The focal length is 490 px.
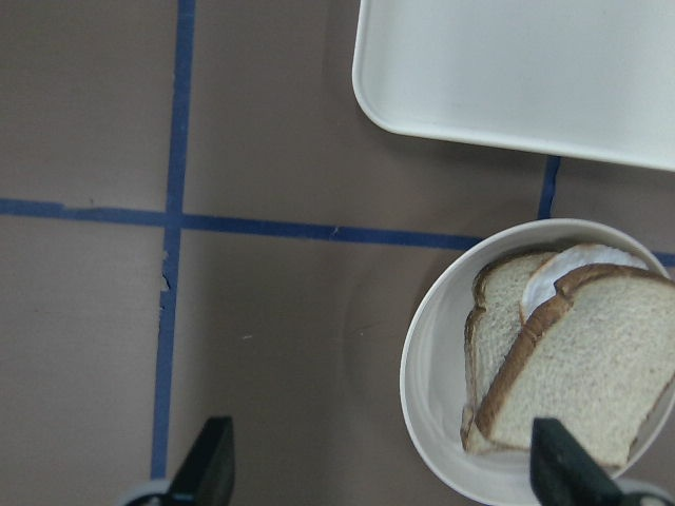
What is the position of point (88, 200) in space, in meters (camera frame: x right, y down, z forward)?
(-0.151, -0.033, 0.294)

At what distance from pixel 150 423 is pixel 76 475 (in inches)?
2.38

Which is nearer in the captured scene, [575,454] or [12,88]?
[575,454]

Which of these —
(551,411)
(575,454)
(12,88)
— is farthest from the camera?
(551,411)

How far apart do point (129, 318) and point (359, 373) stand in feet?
0.505

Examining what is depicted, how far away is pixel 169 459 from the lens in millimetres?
327

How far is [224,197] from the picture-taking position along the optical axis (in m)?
0.303

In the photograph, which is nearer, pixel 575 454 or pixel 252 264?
pixel 575 454

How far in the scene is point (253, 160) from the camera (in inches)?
11.86

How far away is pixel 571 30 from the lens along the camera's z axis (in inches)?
12.21

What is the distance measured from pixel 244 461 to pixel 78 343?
13.4cm

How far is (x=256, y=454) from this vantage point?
0.335 m

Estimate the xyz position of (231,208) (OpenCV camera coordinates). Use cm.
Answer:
(-6.8, -2.9, 30.5)

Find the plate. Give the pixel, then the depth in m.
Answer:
[427,389], 0.331 m

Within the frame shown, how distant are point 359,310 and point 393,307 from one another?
24 mm

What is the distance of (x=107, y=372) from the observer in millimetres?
312

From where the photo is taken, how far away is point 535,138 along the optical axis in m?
0.318

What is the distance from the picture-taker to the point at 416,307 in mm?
332
